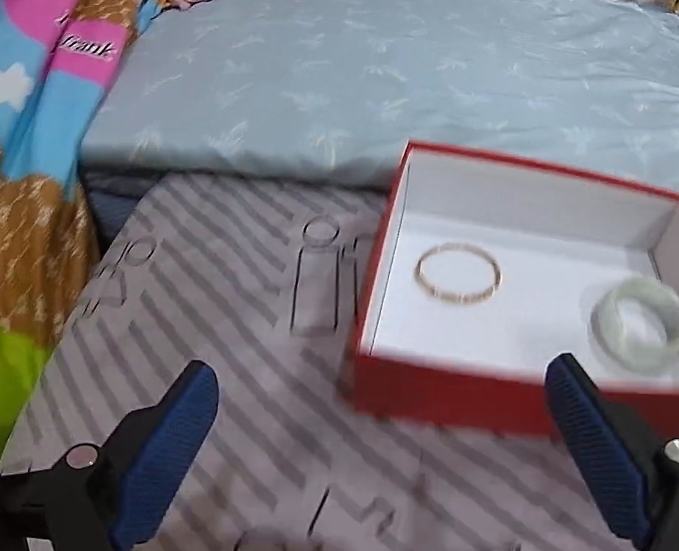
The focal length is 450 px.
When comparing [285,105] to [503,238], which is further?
[285,105]

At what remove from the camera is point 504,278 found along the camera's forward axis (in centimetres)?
30.9

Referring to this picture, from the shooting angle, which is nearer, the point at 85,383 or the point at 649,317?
the point at 85,383

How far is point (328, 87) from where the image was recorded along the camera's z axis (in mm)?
441

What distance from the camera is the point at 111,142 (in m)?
0.383

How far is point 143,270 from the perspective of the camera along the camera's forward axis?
31.4cm

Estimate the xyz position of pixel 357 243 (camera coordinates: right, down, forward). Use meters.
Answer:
(0.013, -0.024, 0.335)

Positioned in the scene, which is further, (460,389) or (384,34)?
(384,34)

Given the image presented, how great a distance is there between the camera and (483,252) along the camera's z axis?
327mm

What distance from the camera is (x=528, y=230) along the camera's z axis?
339mm

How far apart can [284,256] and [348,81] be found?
0.235 meters

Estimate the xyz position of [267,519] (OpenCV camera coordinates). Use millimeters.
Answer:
(-38, 122, 200)

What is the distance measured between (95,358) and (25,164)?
236mm

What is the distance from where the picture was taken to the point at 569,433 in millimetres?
95

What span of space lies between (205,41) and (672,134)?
62.5cm

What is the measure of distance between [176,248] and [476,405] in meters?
0.239

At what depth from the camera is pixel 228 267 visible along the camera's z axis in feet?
1.030

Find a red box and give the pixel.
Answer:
[526,402]
